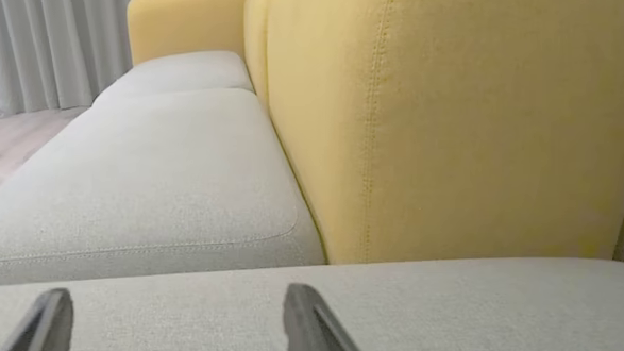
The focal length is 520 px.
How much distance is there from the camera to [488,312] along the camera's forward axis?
1.426 ft

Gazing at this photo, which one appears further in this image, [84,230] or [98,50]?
[98,50]

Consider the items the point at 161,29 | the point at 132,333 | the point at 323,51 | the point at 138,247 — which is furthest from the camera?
the point at 161,29

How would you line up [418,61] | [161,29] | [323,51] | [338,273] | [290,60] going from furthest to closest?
1. [161,29]
2. [290,60]
3. [323,51]
4. [418,61]
5. [338,273]

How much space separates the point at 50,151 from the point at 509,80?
845 mm

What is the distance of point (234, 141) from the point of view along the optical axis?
1.020 metres

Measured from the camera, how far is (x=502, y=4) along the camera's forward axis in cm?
57.2

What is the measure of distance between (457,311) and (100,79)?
3.741 meters

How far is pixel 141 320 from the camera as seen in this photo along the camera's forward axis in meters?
0.397

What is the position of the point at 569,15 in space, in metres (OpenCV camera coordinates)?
(0.230, -0.144, 0.584)

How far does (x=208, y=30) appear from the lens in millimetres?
2849

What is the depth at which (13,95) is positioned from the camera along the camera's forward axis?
3607 millimetres

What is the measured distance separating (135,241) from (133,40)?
2.480 m

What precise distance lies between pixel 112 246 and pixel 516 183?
0.469 meters

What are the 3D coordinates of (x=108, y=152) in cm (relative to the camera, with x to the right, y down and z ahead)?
(-37.4, -5.0, 94.5)

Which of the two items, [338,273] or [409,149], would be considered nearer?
[338,273]

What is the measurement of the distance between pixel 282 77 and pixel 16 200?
674mm

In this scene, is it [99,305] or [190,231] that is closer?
[99,305]

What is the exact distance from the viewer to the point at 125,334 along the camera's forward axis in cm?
37.5

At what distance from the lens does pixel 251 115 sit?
129.3 cm

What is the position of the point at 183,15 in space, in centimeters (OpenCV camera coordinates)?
(-67.2, -84.0, 282.2)

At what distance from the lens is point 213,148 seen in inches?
38.53

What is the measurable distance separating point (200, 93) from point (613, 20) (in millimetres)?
1123
